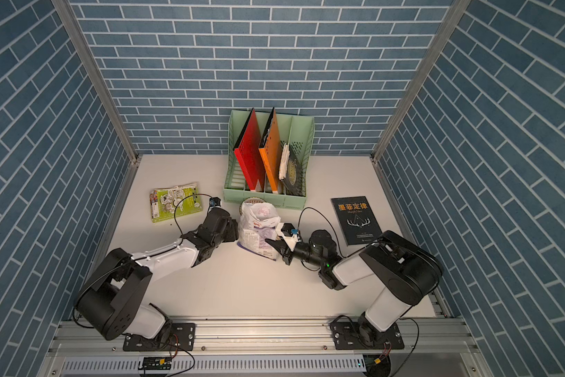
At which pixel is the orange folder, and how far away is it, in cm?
(271, 157), 92.5 cm
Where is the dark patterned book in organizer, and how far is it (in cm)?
(294, 184), 99.5 cm
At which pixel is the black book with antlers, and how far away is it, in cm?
(359, 226), 98.5 cm
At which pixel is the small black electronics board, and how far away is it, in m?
(160, 362), 0.724 m
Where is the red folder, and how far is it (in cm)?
(249, 155), 86.4 cm
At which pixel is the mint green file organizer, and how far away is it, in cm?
(298, 130), 105.0 cm
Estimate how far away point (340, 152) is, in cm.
127.1
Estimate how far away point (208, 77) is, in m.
0.961
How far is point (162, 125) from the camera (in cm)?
113.4
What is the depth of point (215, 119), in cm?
110.2
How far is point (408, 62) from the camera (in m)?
0.925
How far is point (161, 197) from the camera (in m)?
1.038
